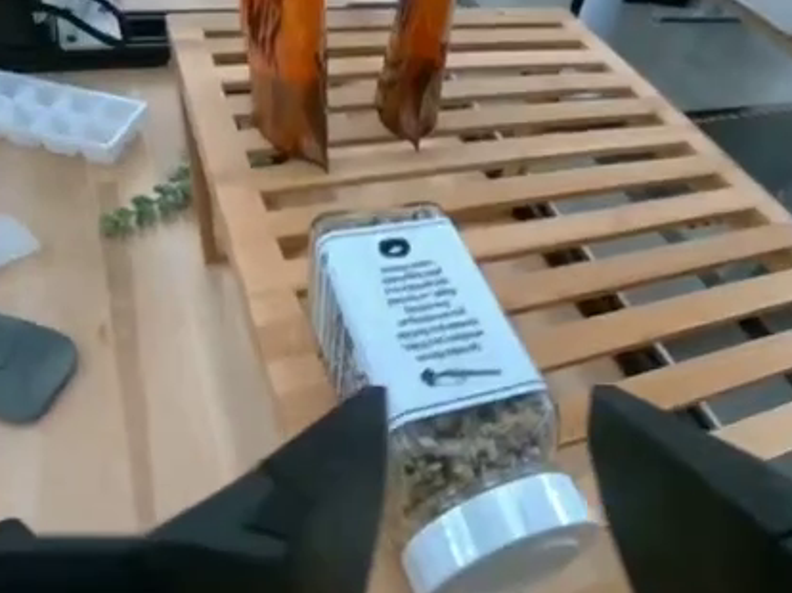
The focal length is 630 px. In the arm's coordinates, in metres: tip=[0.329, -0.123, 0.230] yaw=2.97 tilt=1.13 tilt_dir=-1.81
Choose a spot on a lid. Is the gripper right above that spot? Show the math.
Lid: at (507, 536)
Going straight down, the gripper lands at: (486, 440)
Error right in the image: about 0.003 m
Error up in the image: about -0.017 m
Image right, in the arm's axes = (cos(yaw), sin(yaw)) = (cos(2.97), sin(2.97)) = (-0.985, 0.171)
Image up, in the arm's axes = (-sin(yaw), cos(yaw)) = (-0.171, -0.985)
Move = error right * image right + error up * image up = 0.003 * (-0.985, 0.171) + (-0.017) * (-0.171, -0.985) = (0.000, 0.017) m
New position = tip + move = (0.329, -0.123) + (0.000, 0.017) = (0.329, -0.106) m
Distance to move = sqrt(0.000^2 + 0.017^2) = 0.017 m
Lined up (within 0.02 m)? 0.017 < 0.02, so yes
